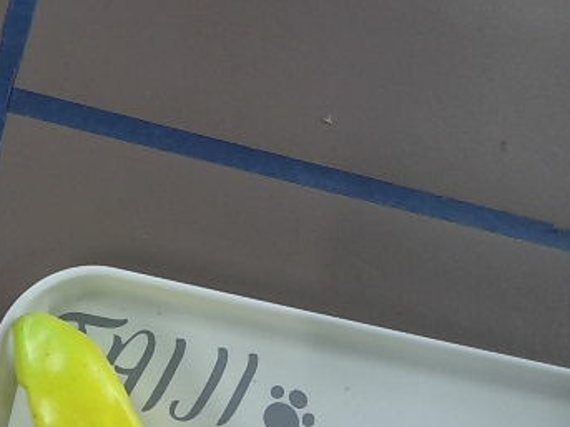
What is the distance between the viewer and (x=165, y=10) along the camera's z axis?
303mm

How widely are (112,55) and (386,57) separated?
0.114m

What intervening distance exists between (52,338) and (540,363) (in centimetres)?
19.7

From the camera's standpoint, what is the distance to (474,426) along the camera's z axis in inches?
12.43

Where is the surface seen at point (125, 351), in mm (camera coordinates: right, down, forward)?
(-58, 50, 279)

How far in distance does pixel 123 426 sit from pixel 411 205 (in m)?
0.146

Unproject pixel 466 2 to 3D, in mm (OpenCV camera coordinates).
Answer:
(78, -91, 343)

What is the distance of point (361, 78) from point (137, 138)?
0.097 m

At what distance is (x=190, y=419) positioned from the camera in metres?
0.283

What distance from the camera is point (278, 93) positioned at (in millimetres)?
312

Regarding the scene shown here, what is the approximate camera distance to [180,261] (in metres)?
0.292

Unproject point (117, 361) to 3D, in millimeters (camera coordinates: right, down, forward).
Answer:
(-61, 54, 278)

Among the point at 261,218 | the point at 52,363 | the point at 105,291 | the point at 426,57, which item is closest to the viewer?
the point at 52,363

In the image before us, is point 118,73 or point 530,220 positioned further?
point 530,220

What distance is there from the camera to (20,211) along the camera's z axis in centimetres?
27.6

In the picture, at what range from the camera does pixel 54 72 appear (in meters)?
0.287

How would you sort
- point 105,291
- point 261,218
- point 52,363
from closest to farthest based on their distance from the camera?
point 52,363, point 105,291, point 261,218

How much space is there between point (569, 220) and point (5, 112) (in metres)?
0.237

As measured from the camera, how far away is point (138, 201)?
0.952 ft

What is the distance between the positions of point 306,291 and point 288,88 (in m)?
0.082

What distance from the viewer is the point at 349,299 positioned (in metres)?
0.309

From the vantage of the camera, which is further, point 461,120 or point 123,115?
point 461,120
